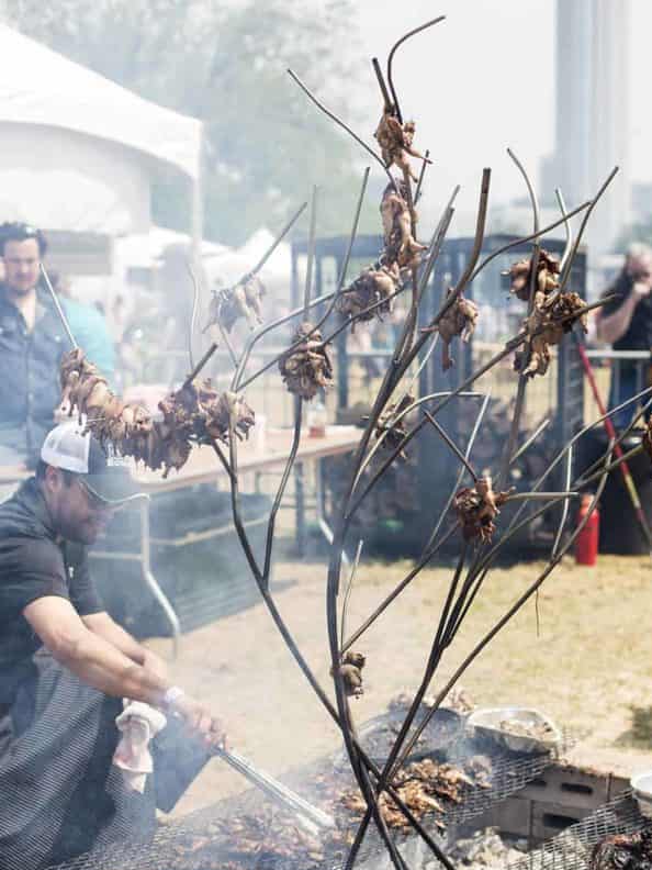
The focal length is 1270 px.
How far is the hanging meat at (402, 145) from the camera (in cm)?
220.1
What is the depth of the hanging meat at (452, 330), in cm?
243.2
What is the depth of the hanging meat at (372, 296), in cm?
243.4
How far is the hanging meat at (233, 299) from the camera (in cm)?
252.5
